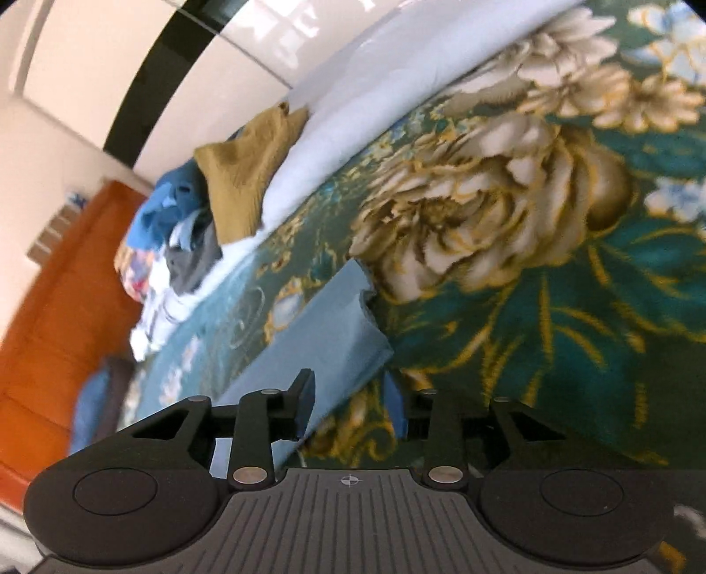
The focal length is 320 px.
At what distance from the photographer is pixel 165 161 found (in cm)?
169.2

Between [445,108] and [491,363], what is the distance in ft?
0.87

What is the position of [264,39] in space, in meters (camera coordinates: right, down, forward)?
(-0.413, -1.267, 1.186)

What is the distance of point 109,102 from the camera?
1.30 m

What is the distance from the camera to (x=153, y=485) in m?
0.05

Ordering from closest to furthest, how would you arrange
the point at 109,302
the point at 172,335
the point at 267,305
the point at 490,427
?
the point at 490,427 < the point at 267,305 < the point at 172,335 < the point at 109,302

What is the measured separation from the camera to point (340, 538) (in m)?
0.04

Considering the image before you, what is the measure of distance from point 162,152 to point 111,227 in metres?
0.61

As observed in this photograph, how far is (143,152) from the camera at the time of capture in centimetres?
161.8

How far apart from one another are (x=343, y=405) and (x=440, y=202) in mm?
147

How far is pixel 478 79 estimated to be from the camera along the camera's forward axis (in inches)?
10.32

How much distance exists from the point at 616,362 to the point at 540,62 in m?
0.28

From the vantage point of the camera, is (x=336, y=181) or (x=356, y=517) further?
(x=336, y=181)

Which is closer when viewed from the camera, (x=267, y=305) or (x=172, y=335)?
(x=267, y=305)

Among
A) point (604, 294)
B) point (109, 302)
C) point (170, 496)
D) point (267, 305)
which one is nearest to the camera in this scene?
point (170, 496)

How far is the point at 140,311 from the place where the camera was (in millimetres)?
1310

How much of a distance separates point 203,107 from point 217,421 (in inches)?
74.80

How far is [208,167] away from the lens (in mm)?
470

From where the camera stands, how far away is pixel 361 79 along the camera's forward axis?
1.307 ft

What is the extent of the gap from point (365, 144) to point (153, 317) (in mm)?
631

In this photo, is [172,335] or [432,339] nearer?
[432,339]

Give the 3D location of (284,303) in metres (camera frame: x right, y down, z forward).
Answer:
(-0.064, 0.002, 0.324)

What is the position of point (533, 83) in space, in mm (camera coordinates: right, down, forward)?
(153, -182, 199)
